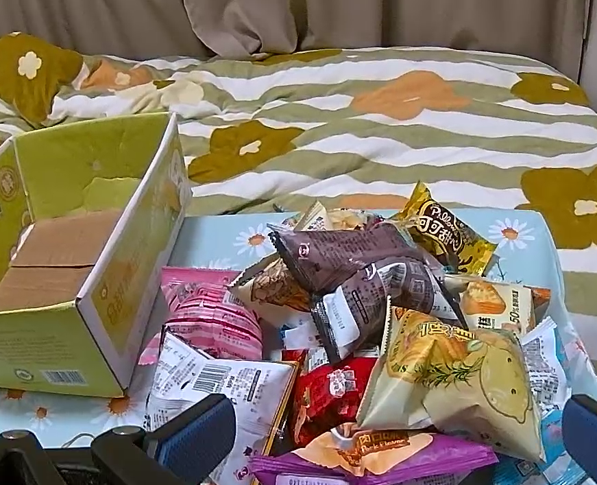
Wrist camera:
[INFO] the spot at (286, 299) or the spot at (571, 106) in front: the spot at (286, 299)
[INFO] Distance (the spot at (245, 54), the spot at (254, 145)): 0.486 m
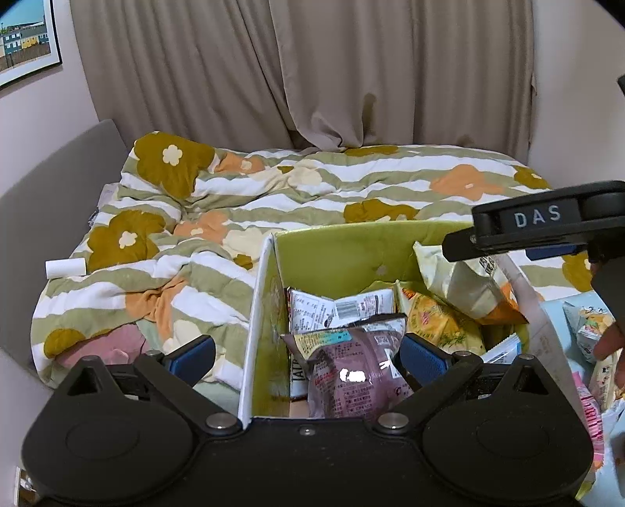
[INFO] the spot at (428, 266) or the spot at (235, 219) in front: the spot at (428, 266)
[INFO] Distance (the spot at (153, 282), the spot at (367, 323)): 0.593 m
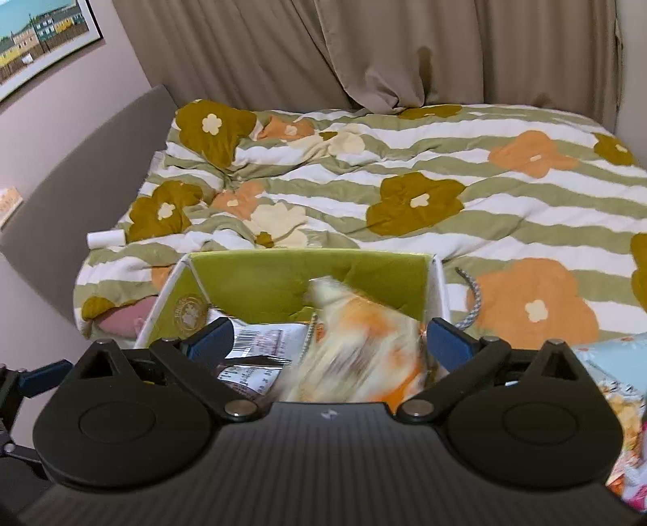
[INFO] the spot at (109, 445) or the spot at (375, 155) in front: the spot at (109, 445)
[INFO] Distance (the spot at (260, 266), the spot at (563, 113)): 1.263 m
